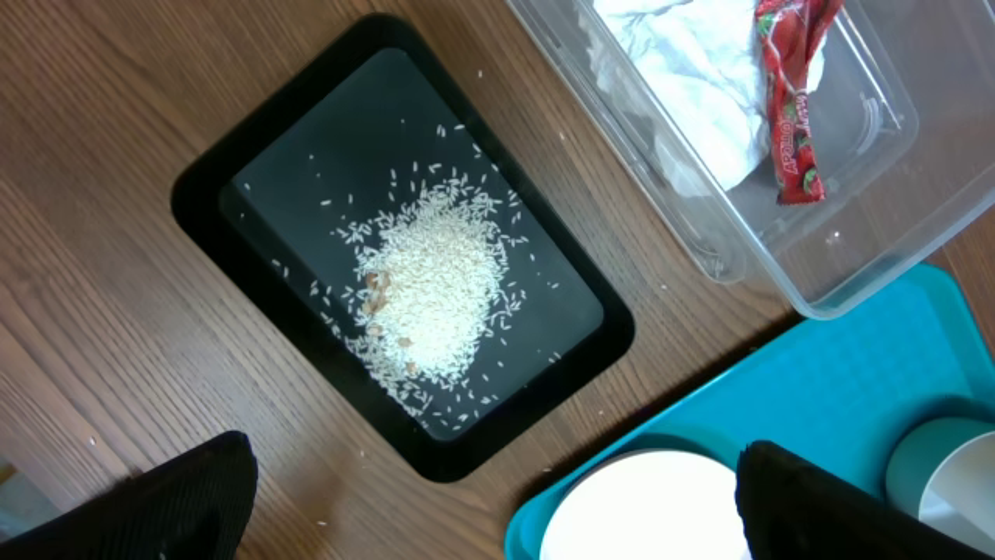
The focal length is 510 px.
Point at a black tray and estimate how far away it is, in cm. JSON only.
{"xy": [316, 148], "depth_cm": 34.1}
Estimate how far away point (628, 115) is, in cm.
34.5
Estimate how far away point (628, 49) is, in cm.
30.8
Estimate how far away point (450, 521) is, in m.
0.410
